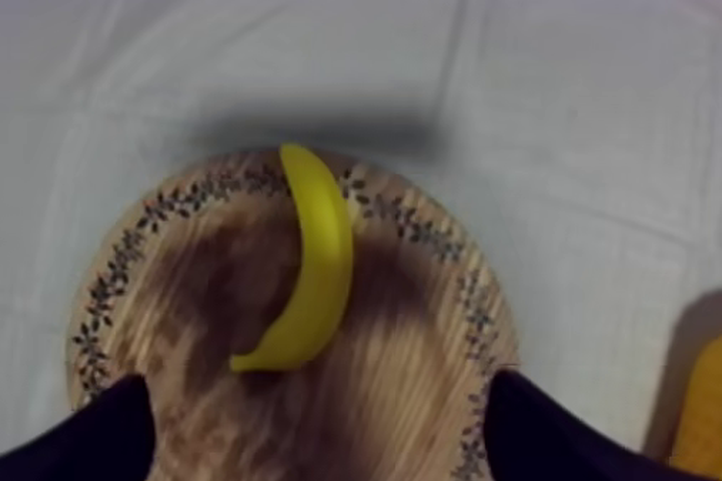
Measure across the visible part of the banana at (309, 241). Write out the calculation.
Real size ≈ 12.8 cm
Edge pixels: (280, 370), (327, 167)
Size in the image = √((327 − 280)² + (370 − 167)²) = 208 px
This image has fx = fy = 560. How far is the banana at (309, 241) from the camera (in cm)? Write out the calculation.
Distance from the camera = focal length × real size / size in the image = 560 × 12.8 / 208 = 34.5 cm
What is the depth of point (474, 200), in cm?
35.6
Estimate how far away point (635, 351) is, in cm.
35.1
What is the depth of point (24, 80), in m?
0.370
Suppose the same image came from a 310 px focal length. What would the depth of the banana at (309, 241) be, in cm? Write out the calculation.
Distance from the camera = focal length × real size / size in the image = 310 × 12.8 / 208 = 19.1 cm
